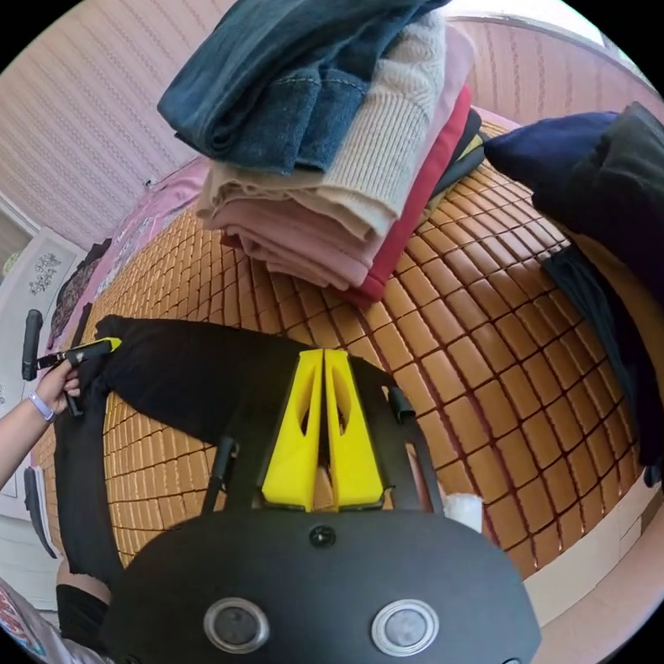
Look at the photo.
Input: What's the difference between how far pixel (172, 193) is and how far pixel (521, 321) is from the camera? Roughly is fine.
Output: 60cm
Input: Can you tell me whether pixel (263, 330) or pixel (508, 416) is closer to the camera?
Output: pixel (508, 416)
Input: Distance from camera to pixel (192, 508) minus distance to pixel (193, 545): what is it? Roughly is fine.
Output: 14cm
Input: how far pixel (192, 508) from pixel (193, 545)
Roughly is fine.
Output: 22cm
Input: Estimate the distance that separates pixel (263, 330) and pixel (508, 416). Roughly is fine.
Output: 24cm
